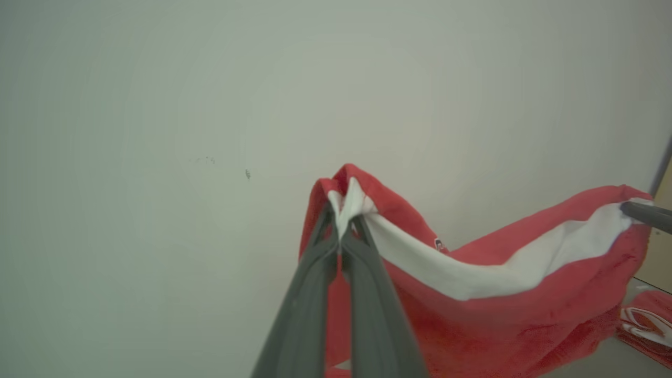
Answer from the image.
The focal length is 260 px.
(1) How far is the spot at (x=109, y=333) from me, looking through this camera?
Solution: Seen from the camera, the spot at (x=109, y=333) lies at a depth of 9.0 inches.
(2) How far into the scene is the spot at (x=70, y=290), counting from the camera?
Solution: From where the picture was taken, the spot at (x=70, y=290) is about 8.1 inches away.
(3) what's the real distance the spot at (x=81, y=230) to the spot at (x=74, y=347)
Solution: The Euclidean distance from the spot at (x=81, y=230) to the spot at (x=74, y=347) measures 4.6 inches.
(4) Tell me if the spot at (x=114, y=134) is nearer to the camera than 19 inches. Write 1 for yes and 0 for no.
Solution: 1
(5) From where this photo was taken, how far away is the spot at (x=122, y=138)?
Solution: The image puts the spot at (x=122, y=138) at a depth of 8.2 inches.
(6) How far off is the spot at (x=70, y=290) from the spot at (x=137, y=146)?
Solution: The real-world distance between the spot at (x=137, y=146) and the spot at (x=70, y=290) is approximately 5.4 inches.
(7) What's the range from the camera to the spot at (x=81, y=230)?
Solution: By my estimate, the spot at (x=81, y=230) is 7.9 inches from the camera.
